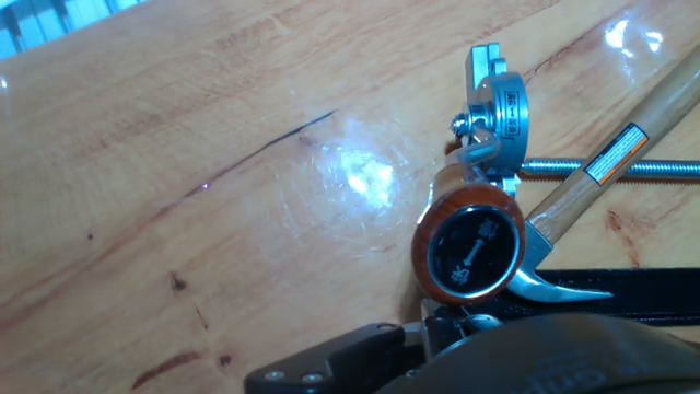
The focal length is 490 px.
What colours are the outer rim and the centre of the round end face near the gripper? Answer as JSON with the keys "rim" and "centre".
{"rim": "brown", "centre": "black"}

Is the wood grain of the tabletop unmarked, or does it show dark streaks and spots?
marked with dark streaks and spots

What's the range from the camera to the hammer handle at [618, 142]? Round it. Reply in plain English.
Roughly 15 inches from the viewpoint.

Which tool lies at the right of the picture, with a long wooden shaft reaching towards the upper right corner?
a hammer

